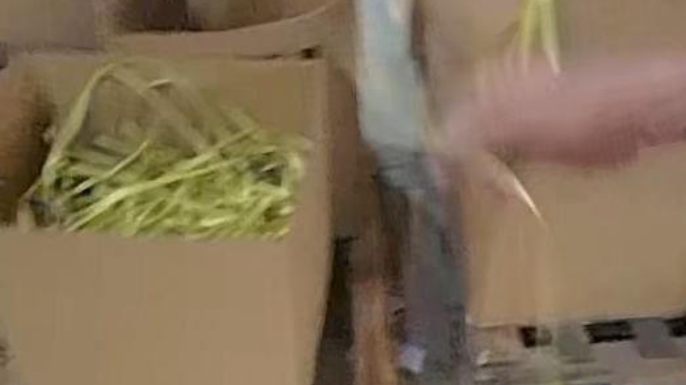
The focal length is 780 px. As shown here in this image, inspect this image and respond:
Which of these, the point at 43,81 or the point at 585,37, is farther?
the point at 43,81

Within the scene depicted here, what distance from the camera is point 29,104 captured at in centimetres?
159.6

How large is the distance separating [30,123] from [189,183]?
0.398m

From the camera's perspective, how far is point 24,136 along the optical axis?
162.6cm

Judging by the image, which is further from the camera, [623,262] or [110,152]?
[623,262]

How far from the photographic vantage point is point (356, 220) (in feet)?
6.549

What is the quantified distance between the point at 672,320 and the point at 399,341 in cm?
61.8

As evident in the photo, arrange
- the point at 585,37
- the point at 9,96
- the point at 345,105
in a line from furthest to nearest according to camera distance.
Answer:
the point at 345,105 > the point at 9,96 > the point at 585,37

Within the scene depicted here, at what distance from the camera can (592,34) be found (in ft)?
4.566

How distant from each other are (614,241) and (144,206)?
3.336 feet

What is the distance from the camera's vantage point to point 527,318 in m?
1.756

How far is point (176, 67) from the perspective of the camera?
1.490 metres

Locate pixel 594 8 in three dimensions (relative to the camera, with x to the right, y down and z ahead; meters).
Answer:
(0.428, -0.313, 1.351)

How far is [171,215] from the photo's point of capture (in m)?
1.460

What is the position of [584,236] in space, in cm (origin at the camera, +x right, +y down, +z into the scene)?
(53.3, 9.8, 174.3)

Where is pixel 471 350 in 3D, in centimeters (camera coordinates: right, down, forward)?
(28.0, 34.6, 171.0)

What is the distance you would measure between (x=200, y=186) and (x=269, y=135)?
0.203 meters

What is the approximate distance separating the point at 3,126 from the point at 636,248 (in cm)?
137.8

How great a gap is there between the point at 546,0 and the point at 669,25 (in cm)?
23.8

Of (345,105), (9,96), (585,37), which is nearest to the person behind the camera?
(585,37)

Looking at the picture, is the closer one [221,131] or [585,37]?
[585,37]

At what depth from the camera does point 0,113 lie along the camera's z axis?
1567 millimetres

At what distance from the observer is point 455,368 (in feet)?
5.547
